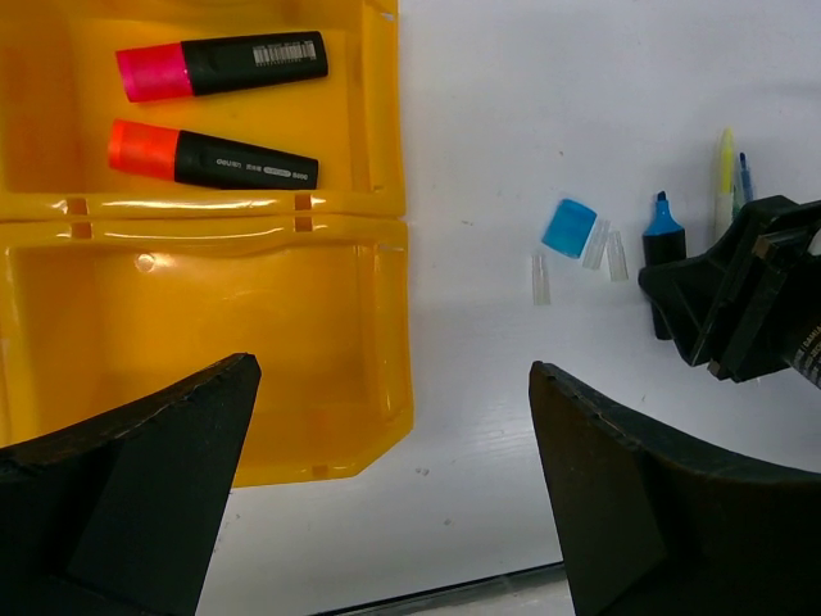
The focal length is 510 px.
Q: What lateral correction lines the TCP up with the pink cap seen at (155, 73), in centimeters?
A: left: 12.5
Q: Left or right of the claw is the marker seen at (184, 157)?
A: left
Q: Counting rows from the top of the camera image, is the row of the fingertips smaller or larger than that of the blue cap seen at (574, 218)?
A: larger
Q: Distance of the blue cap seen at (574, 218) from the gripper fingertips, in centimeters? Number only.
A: 22.0
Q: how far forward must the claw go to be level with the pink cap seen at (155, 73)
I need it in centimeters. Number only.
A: 17.1
